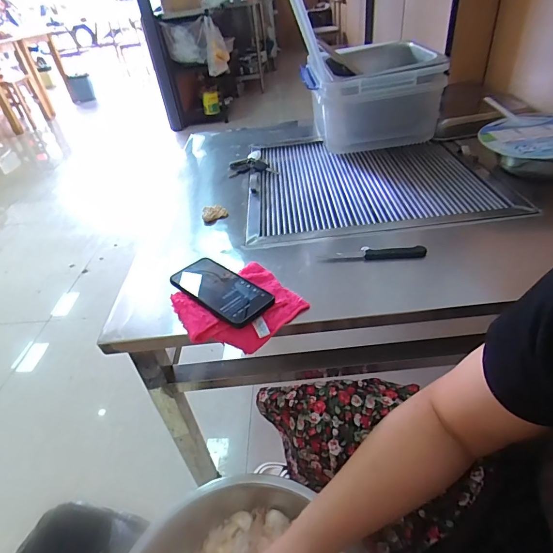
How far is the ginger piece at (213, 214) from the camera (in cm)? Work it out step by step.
Edge pixels: (201, 215), (228, 215)
Physical span parallel to the image plane ~ 5.4 cm
Span in the image = 228 - 201 = 27 px
Focal length ~ 370 px
Depth = focal length * physical span / span in the image = 370 * 5.4 / 27 = 74.0 cm
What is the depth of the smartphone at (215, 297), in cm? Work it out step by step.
Edge pixels: (183, 269), (260, 315)
Physical span parallel to the image plane ~ 12.7 cm
Span in the image = sqrt((260 - 183)**2 + (315 - 269)**2) = 90 px
Depth = focal length * physical span / span in the image = 370 * 12.7 / 90 = 52.2 cm
